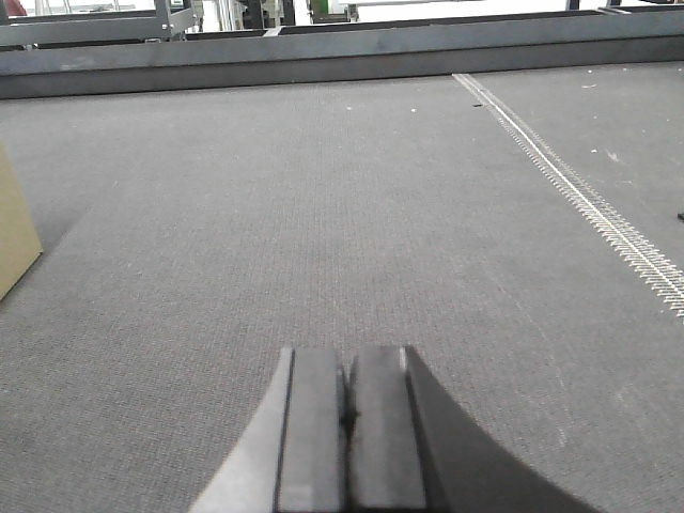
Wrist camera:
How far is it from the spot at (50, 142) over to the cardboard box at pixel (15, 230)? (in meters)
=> Best guess: 0.335 meters.
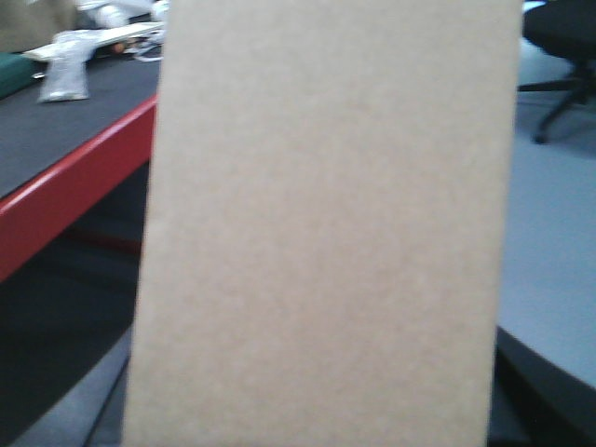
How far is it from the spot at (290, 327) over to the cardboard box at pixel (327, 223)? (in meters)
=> Best guess: 0.017 meters.
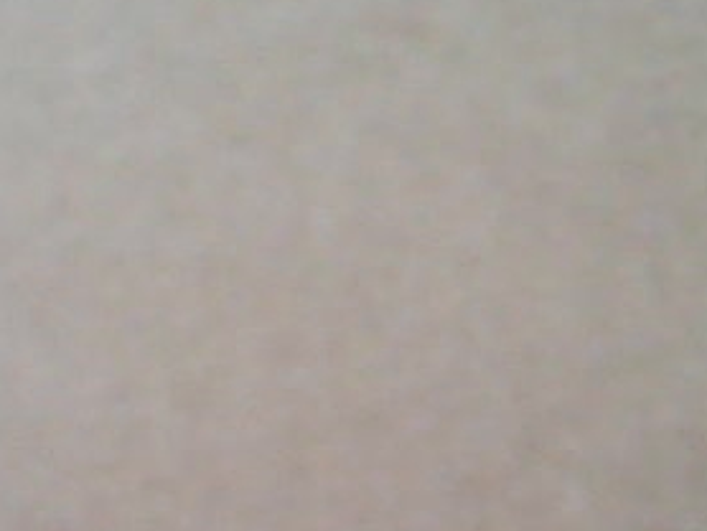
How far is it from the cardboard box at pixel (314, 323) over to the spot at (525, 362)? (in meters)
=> Best guess: 0.012 meters.
